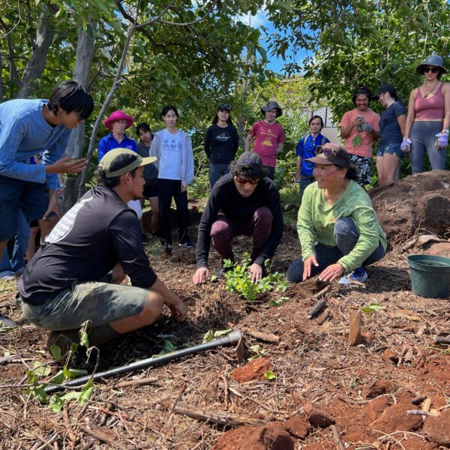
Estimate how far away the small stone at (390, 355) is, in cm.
259.6
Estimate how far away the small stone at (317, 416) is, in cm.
204.5
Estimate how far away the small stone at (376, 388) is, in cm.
226.0
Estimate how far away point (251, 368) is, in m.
2.516
